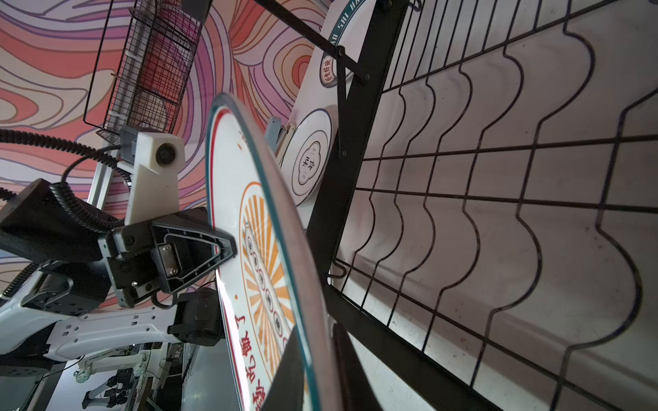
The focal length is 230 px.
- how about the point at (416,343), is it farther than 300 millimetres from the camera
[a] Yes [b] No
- b
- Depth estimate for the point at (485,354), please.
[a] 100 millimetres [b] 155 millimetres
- b
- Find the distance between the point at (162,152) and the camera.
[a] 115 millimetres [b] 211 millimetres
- b
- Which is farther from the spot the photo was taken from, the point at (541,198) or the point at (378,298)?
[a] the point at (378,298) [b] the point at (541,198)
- a
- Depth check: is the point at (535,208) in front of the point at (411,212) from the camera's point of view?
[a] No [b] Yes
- b
